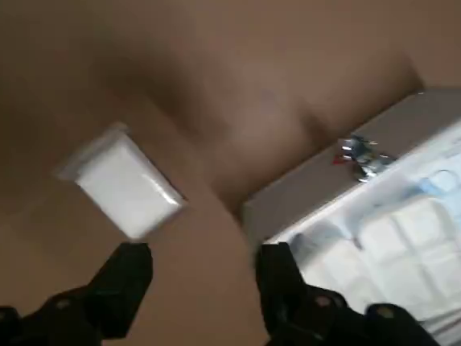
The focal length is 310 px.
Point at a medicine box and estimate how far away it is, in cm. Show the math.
Position in the image: (126, 187)
Edges: (87, 145), (154, 228)
Apparent size = √((154 - 87)² + (228 - 145)²) = 107 px
Physical size ≈ 12.0 cm
Distance = focal length × physical size / apparent size = 310 × 12.0 / 107 = 34.8 cm
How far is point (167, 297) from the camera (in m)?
0.389
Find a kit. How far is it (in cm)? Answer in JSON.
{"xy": [383, 226], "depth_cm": 27.3}
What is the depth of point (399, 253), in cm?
27.4
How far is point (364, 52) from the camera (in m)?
0.336
